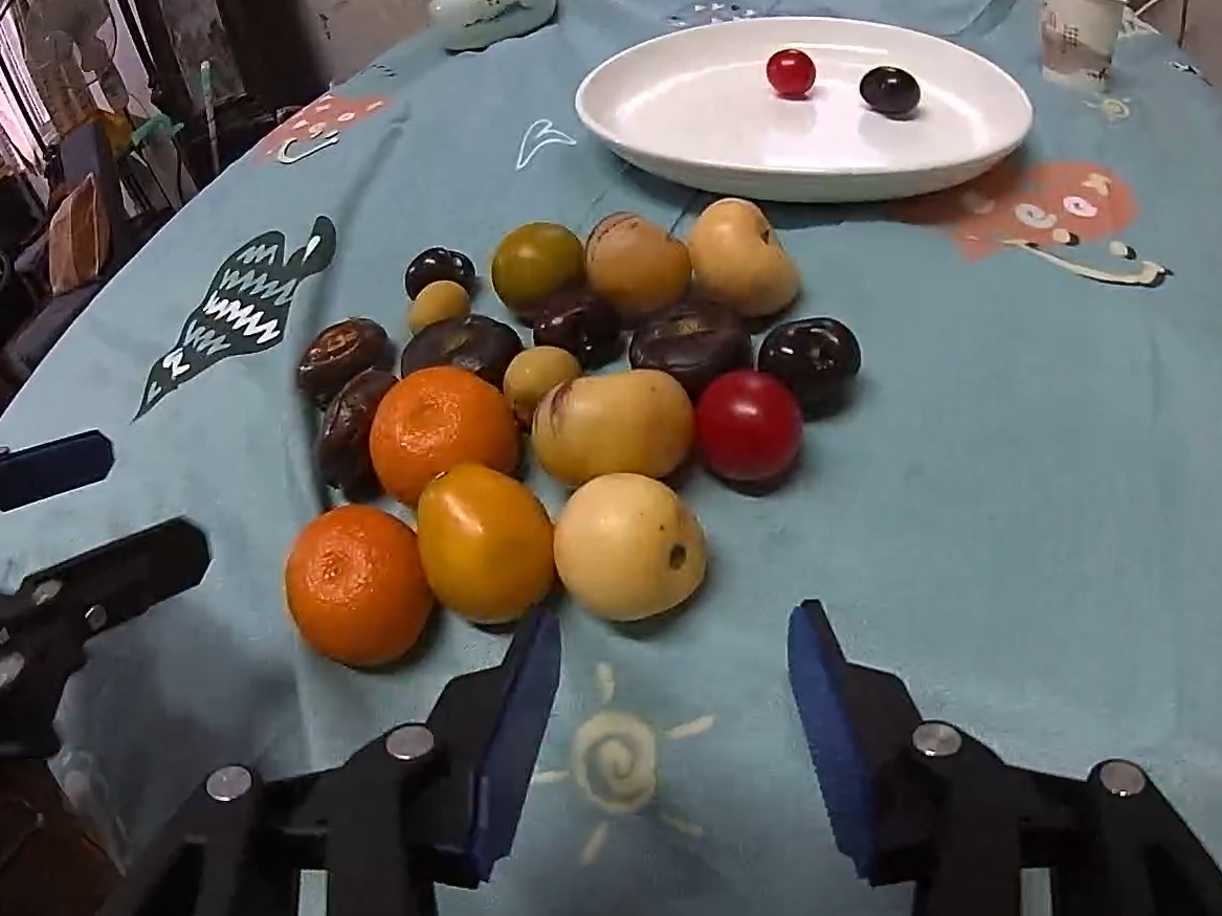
Operator: Compared with the paper cup, which side edge of the frame is the pale yellow fruit at (x=629, y=544) closer to, right or left?
Robot: Left.
Operator: If a vertical line is drawn on the image halfway between the paper cup and the pale yellow fruit at (x=629, y=544), is the paper cup to its left or right?
Robot: Right.
Operator: Sweeping upward from the bottom border of the picture, would the paper cup be reached before the pale yellow fruit at (x=629, y=544)?
Robot: No.
